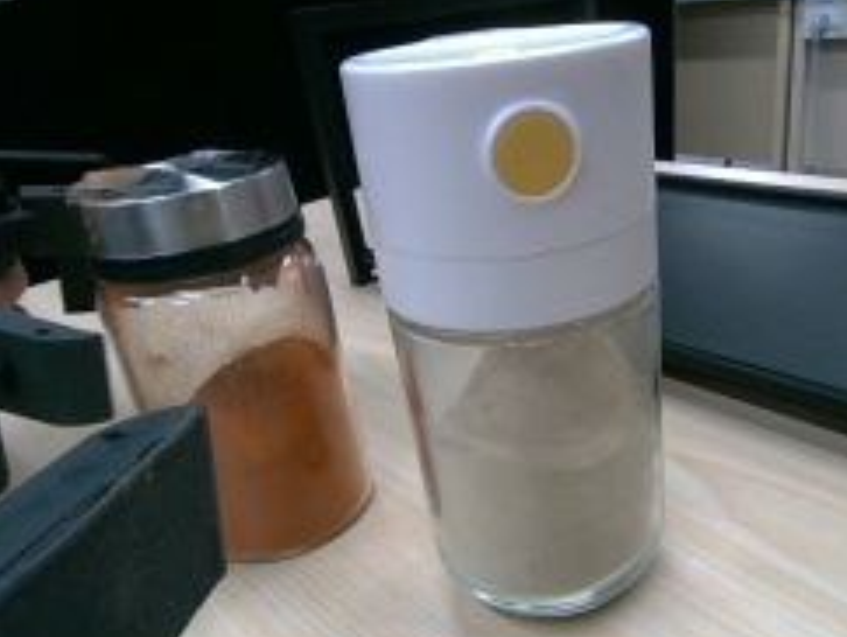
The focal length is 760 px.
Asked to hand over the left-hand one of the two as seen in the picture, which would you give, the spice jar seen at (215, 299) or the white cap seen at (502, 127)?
The spice jar.
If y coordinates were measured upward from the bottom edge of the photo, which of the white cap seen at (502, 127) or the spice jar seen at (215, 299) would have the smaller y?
The spice jar.
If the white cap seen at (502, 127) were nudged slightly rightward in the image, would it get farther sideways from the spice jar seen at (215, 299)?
Yes.
